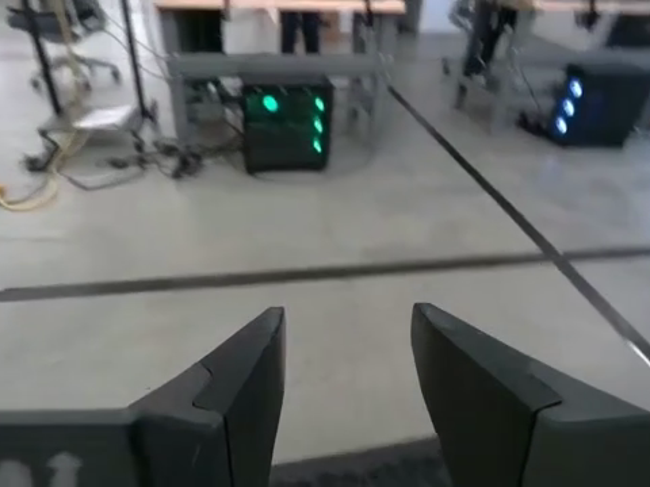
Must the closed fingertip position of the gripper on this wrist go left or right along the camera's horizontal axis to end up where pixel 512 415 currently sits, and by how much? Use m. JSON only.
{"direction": "right", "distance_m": 0.022}

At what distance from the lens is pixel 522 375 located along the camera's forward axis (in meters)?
0.07

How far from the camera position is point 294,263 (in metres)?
1.78

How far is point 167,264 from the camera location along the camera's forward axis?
1.72m

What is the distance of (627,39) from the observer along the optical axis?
309.4 centimetres

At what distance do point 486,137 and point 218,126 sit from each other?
183.5 cm

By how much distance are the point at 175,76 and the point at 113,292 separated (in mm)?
1262

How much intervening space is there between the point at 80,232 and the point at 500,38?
2948mm

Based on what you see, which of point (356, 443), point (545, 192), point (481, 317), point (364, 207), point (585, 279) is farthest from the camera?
point (545, 192)

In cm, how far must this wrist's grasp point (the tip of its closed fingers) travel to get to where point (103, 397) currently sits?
133.8

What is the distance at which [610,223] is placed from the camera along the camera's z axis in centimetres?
222.0

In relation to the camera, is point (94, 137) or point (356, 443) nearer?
point (356, 443)

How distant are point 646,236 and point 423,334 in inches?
100.67

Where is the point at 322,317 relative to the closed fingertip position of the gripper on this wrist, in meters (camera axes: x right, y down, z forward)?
(-0.015, 0.238, 1.428)

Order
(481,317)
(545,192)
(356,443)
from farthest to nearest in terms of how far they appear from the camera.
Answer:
(545,192) → (481,317) → (356,443)

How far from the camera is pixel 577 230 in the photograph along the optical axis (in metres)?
2.15

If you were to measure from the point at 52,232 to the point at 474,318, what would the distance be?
5.775 ft

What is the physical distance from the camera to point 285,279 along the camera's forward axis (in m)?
1.69

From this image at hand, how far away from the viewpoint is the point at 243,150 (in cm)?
254.6

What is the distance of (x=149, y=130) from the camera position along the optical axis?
2.71 metres

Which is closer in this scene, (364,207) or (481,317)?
(481,317)

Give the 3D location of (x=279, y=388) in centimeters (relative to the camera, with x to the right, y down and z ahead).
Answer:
(-1.0, 3.1, 9.3)

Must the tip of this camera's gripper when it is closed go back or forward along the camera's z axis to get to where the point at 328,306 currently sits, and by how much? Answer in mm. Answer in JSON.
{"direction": "forward", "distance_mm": 1477}

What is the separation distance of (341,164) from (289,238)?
843 mm

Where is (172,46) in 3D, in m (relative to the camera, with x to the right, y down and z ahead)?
(-0.817, -1.054, 2.311)

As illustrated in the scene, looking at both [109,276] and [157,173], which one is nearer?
[109,276]

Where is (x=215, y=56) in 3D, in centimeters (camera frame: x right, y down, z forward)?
(-55.4, -94.8, 219.7)
